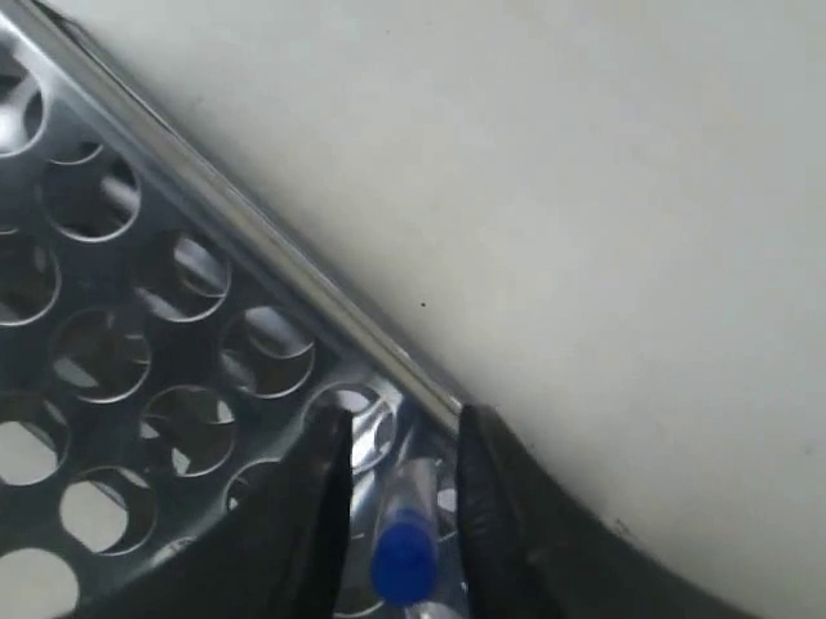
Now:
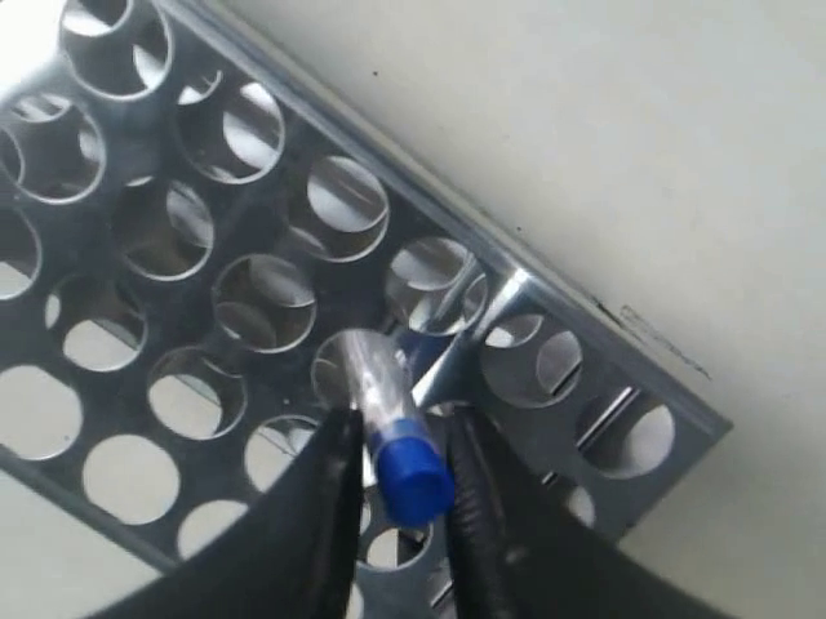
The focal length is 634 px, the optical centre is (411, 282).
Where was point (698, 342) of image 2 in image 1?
[680, 558]
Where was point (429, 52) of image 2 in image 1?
[470, 293]
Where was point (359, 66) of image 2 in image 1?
[409, 299]
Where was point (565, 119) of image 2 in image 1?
[580, 358]
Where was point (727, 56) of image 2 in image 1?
[713, 321]
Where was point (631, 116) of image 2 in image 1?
[634, 361]
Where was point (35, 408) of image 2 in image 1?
[51, 587]
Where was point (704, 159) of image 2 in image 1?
[691, 402]
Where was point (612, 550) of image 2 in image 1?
on the gripper
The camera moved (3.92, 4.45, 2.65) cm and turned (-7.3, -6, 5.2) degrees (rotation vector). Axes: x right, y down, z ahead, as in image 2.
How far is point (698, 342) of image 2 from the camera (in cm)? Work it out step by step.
In image 1: (680, 558)
Lens distortion: small
With the camera's turn undone = (680, 558) rotated by (7.3, 6, -5.2) degrees = (769, 450)
Disparity in y = 450 - 342 = 108 px
Pixels from centre = 450 - 282 = 168 px
Depth = (focal length * move down - pixels from centre * move ahead) / disparity = (634 * 4.45 - 168 * 2.65) / 108 = (2821.3 - 445.2) / 108 = 2376.1 / 108 = 22.0 cm
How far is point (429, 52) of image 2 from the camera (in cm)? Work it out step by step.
In image 1: (470, 293)
Lens distortion: small
With the camera's turn undone = (470, 293) rotated by (7.3, 6, -5.2) degrees = (536, 203)
Disparity in y = 203 - 52 = 151 px
Pixels from centre = 203 - 282 = -79 px
Depth = (focal length * move down - pixels from centre * move ahead) / disparity = (634 * 4.45 - (-79) * 2.65) / 151 = (2821.3 - (-209.35)) / 151 = 3030.65 / 151 = 20.1 cm
